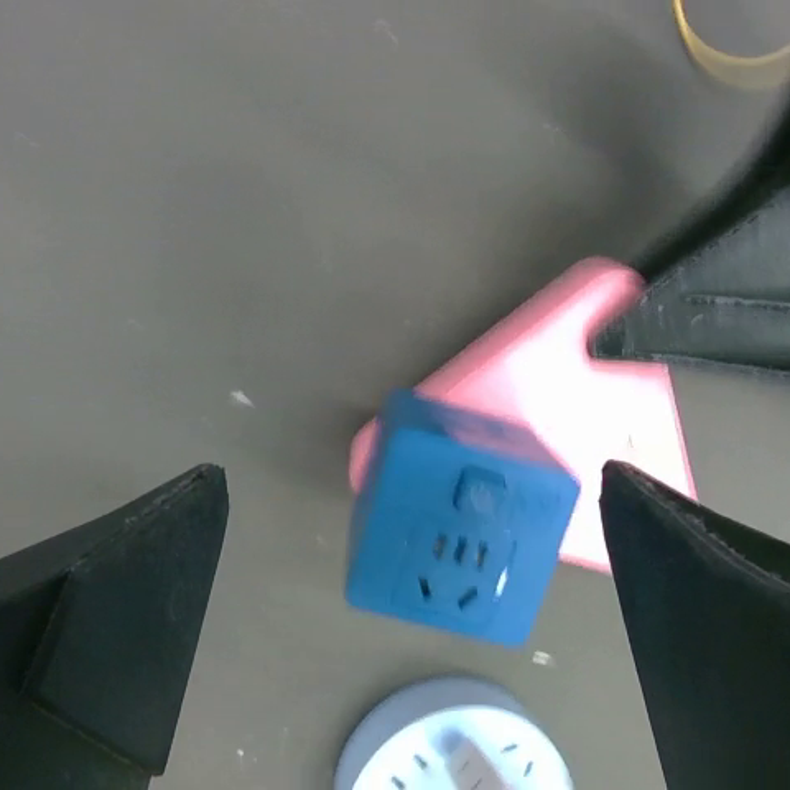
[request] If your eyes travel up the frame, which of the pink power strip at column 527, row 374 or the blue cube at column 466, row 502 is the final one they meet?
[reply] The pink power strip
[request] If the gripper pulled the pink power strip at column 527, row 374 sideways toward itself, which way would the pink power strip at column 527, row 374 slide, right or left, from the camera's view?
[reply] Left
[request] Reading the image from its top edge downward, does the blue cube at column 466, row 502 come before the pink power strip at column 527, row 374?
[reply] No
